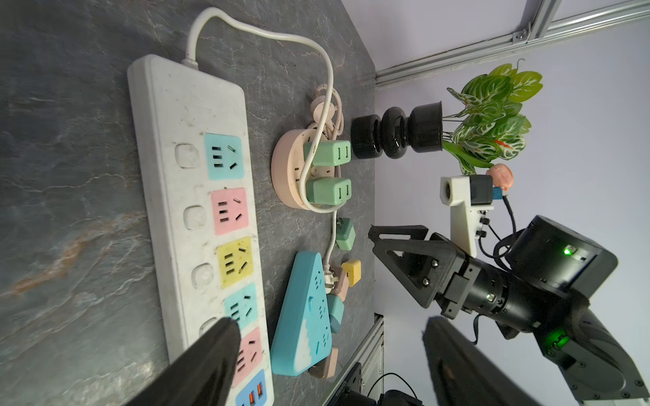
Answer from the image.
**Question:** Based on the wrist camera, what up or down move of the end effector aligns it with the power strip seen at <188, 106>? Measure in cm. Number only. Count up as positive.
**Answer:** 7.1

**Question:** How far apart are the jaw tips and the teal plug seen at <346, 234>? Measure in cm. Number only.
**Answer:** 31.7

**Question:** How far ahead of the fingertips is the power strip seen at <188, 106>, measured along the gripper's pointing direction? Measure in cm. Number only.
**Answer:** 11.0

